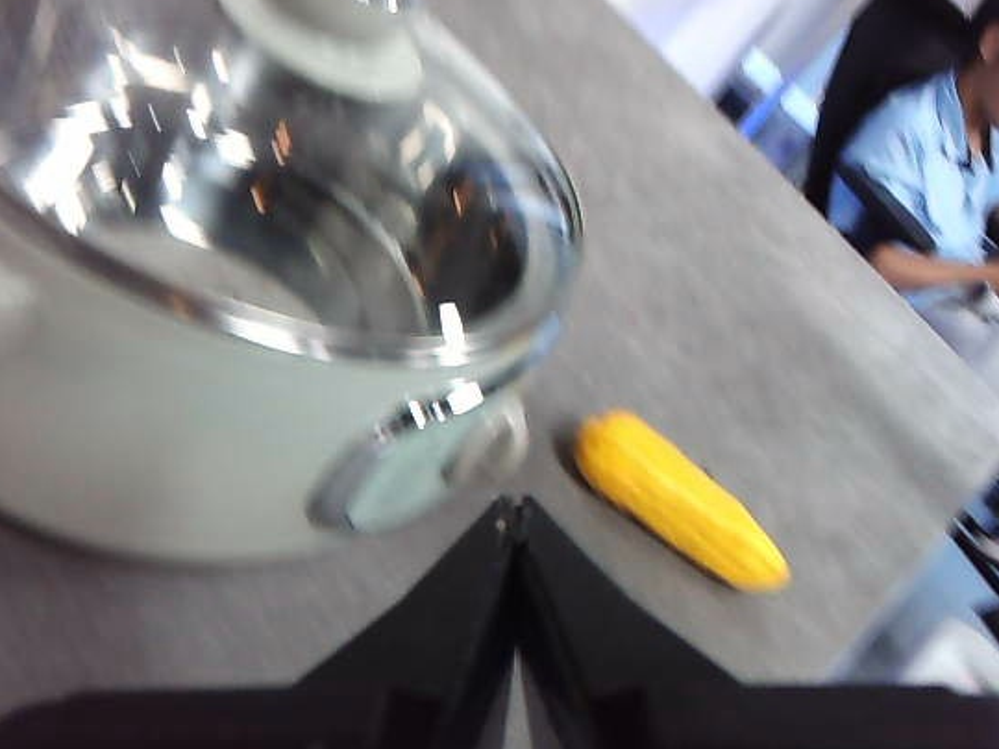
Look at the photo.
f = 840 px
Question: When swapping the lid and the corn, which object travels toward the left of the frame: the lid or the corn?
Answer: The corn.

Question: Viewed upside down, would the corn look higher in the photo than the lid?
Answer: Yes.

Question: From the camera's angle, does the lid head right if it's pushed away from the corn?
Answer: No.

